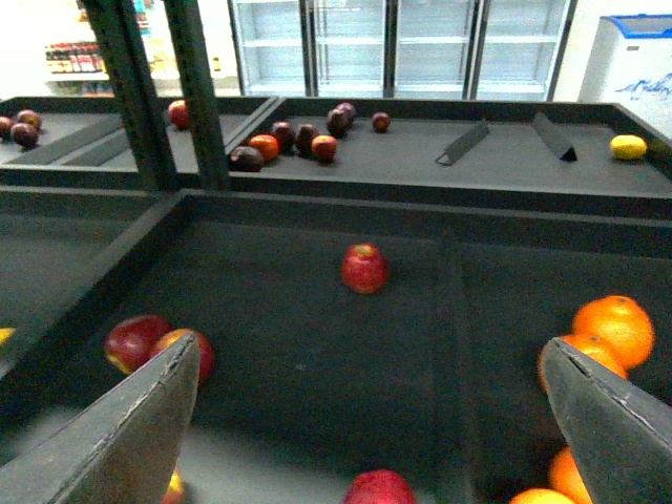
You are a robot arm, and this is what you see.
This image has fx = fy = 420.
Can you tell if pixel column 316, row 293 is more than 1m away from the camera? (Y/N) N.
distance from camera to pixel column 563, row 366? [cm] 9cm.
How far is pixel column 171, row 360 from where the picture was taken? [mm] 85mm.
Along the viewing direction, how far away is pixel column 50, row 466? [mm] 61mm.
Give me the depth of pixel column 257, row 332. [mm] 670mm.
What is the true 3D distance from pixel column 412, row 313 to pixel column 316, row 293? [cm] 17cm.
